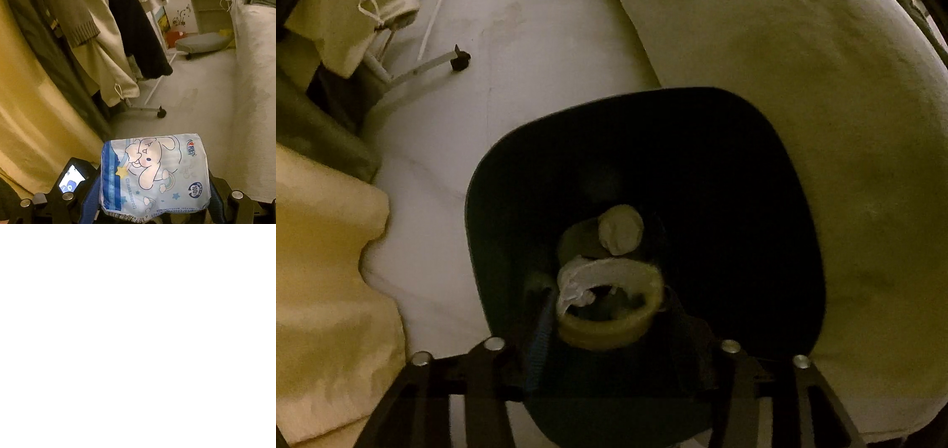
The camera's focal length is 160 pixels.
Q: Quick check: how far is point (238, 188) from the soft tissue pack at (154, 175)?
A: 12.7 centimetres
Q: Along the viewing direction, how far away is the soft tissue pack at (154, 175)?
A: 9.6 centimetres
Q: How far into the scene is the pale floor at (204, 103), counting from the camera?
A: 78.4 centimetres
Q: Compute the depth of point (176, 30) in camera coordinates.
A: 146.6 centimetres
